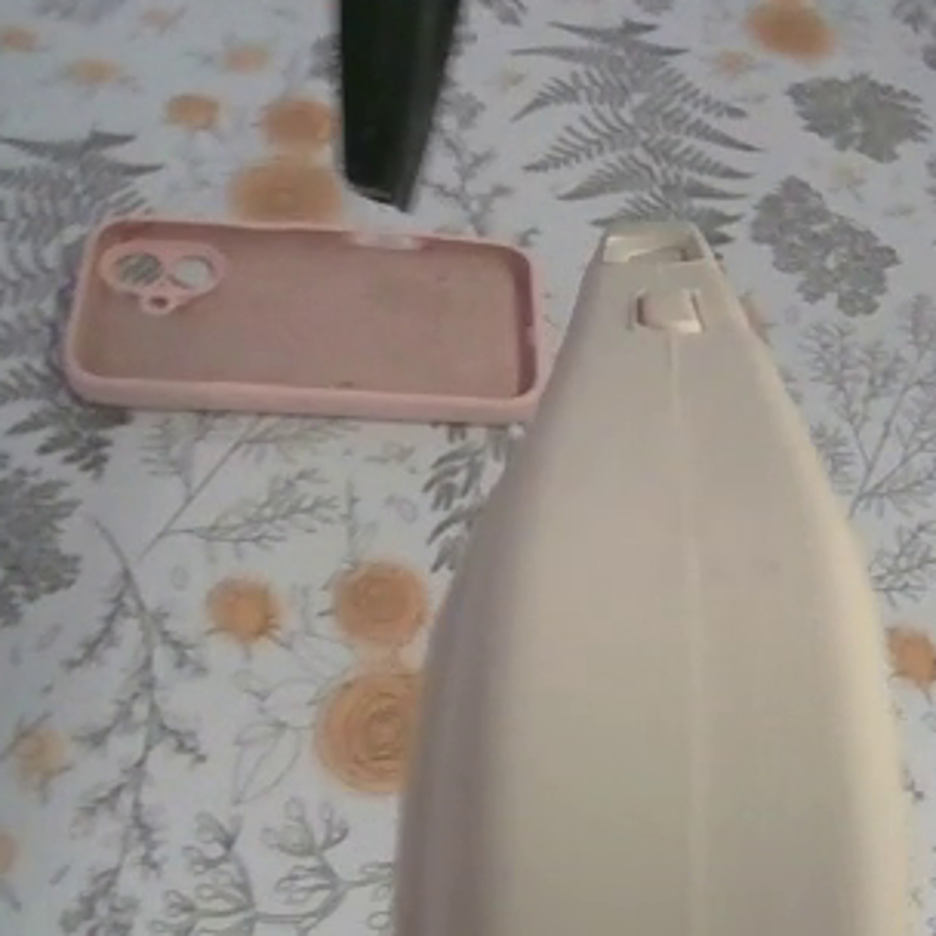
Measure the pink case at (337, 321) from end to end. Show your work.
True span ≈ 15.4 cm
Endpoints: (73, 309), (537, 331)
Span in the image = √((537 − 73)² + (331 − 309)²) = 465 px
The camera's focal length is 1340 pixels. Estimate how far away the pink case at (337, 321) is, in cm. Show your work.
Depth = focal length × true span / span in the image = 1340 × 15.4 / 465 = 44.4 cm
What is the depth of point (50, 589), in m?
0.38
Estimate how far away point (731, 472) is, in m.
0.07
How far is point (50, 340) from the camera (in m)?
0.43
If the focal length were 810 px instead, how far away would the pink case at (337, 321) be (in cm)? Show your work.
Depth = focal length × true span / span in the image = 810 × 15.4 / 465 = 26.8 cm
